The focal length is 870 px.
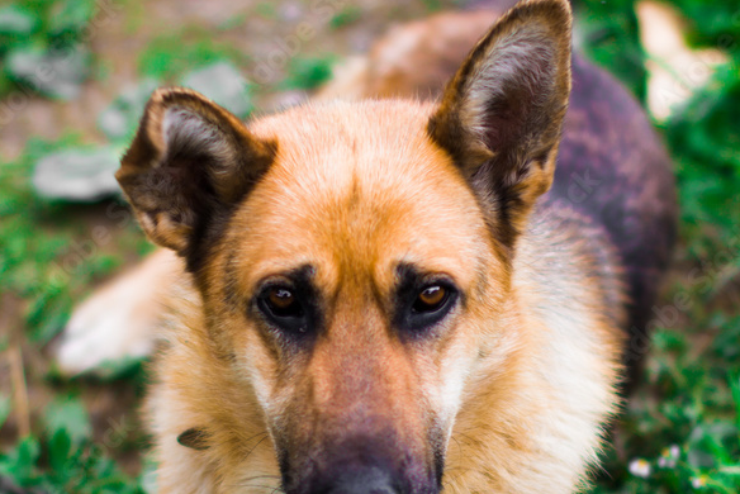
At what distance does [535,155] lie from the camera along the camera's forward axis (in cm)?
264

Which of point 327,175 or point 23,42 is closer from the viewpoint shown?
point 327,175

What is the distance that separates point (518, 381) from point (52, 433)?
2.34 metres

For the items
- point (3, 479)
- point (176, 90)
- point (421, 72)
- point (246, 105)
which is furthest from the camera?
point (246, 105)

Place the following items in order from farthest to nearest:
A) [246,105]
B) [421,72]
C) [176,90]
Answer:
1. [246,105]
2. [421,72]
3. [176,90]

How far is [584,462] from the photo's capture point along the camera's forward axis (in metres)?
2.92

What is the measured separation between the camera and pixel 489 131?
106 inches

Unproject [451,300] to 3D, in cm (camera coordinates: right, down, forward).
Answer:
(24, 16, 253)

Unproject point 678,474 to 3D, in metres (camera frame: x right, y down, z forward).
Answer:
(1.27, 0.94, 3.52)

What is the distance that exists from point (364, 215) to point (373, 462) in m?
0.69

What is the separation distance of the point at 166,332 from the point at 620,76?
11.5 ft

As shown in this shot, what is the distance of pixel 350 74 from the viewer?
16.4ft

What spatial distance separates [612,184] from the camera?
3843 millimetres

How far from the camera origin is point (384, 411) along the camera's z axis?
2291mm

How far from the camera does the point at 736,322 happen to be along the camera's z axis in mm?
4182

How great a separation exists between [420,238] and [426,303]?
19 cm

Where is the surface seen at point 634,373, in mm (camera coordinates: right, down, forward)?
(1235, 590, 4024)

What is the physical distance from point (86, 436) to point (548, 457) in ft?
7.66

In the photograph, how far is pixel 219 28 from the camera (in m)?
6.09

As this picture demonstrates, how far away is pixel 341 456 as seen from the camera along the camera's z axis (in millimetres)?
2210

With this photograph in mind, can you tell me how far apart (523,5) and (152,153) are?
1.09 metres

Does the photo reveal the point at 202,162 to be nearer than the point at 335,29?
Yes
